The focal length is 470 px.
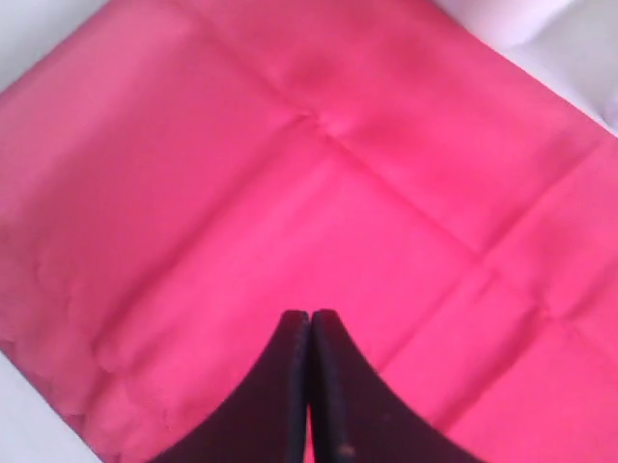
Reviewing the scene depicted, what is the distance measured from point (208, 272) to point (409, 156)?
0.561 ft

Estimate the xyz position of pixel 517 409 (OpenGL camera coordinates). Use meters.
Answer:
(0.139, -0.130, -0.318)

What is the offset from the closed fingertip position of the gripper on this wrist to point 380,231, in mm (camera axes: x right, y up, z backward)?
(52, 20, -225)

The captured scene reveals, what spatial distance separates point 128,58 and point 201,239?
0.159 m

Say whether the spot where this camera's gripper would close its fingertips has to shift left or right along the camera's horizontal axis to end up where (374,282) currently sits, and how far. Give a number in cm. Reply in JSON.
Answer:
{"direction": "right", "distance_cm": 4.6}

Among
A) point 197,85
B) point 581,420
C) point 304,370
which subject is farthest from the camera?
point 197,85

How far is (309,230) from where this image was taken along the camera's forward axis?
348 mm

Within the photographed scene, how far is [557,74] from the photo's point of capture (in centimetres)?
37.0

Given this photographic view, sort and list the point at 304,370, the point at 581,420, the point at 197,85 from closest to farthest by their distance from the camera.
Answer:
the point at 304,370 < the point at 581,420 < the point at 197,85

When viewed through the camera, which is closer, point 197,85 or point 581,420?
point 581,420

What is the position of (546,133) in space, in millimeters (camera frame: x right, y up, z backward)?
(179, 60, -359)

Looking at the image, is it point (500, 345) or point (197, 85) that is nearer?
point (500, 345)

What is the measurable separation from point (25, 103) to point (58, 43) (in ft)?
0.181

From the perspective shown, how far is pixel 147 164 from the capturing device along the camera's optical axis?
14.25 inches

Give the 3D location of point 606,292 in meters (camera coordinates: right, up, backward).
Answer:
(0.206, -0.055, -0.330)

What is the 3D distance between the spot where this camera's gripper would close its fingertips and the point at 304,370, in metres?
0.029

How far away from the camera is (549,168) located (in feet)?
1.152

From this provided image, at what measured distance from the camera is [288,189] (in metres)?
0.354

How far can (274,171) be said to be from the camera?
0.357 metres

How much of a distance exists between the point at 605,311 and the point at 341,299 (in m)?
0.179

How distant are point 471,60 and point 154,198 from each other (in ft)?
0.859

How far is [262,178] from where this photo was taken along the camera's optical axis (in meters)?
0.356

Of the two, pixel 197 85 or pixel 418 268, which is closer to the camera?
pixel 418 268

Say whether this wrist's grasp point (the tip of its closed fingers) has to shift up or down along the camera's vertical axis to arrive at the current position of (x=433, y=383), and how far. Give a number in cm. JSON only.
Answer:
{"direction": "down", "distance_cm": 8.1}

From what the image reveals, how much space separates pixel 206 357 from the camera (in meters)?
0.331

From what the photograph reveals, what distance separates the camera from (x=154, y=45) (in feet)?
1.250

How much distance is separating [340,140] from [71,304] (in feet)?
0.748
